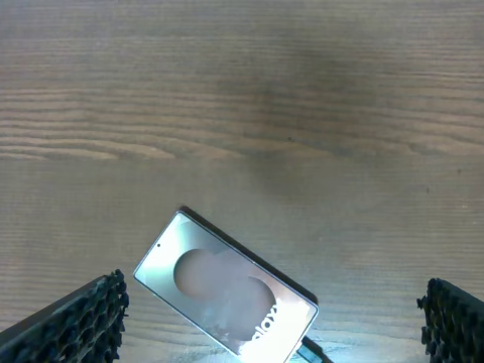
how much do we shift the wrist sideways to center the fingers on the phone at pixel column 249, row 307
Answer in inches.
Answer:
left: 1.2
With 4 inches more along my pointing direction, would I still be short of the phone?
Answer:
Yes
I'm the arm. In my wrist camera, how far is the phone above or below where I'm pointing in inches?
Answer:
down: 6.3
